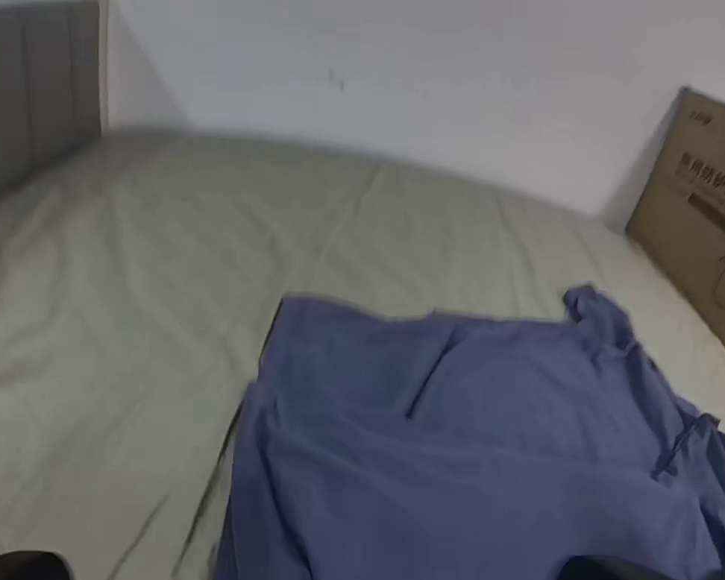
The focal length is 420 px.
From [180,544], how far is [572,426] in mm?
375

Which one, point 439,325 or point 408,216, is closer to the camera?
point 439,325

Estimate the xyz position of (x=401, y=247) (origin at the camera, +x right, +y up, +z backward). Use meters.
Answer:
(0.057, 0.061, -0.611)

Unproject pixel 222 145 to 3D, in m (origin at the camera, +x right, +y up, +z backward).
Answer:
(-0.298, 0.327, -0.875)

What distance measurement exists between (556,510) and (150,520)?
315mm

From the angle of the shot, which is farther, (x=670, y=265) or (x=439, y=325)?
(x=670, y=265)

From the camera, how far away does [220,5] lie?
2.745 ft

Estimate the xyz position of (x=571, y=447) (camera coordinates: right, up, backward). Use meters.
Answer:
(0.207, -0.144, -0.362)

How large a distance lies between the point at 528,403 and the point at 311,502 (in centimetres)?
25.5

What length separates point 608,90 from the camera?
95.6 centimetres

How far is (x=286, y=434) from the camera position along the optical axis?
11.35 inches

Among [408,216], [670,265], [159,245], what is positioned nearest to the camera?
[159,245]

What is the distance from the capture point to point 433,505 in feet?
0.93

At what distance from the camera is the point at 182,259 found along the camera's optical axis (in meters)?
0.47

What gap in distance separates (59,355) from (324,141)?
871 millimetres

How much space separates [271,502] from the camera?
24.2cm

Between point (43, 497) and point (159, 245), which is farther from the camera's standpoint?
point (159, 245)

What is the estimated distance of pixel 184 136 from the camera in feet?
2.98

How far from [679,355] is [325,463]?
65.6cm

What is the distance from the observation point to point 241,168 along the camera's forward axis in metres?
0.77

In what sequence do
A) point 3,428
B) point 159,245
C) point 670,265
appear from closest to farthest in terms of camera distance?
point 3,428 < point 159,245 < point 670,265

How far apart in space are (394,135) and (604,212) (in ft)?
2.19

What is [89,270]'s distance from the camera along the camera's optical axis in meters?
0.42
